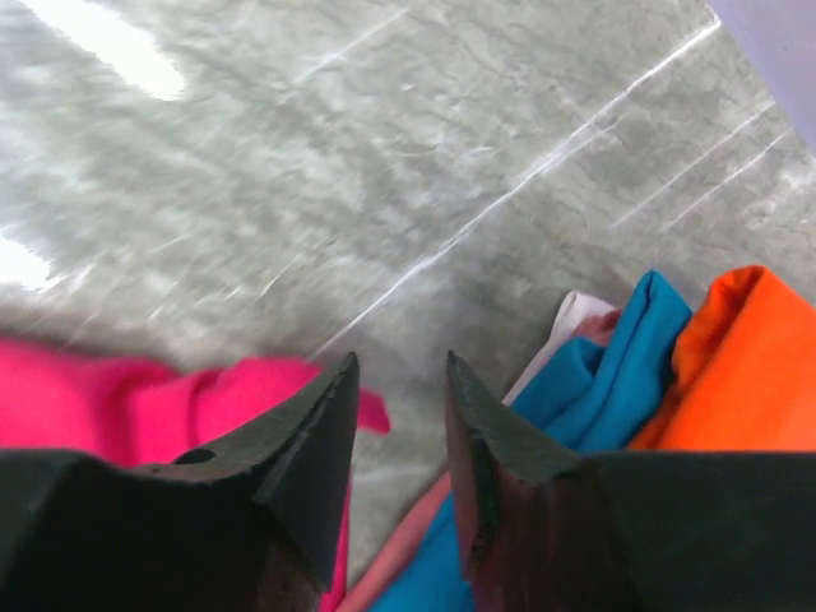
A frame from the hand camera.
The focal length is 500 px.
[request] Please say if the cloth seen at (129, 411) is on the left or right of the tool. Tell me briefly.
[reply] Compared with the jaws, the cloth seen at (129, 411) is off to the left.
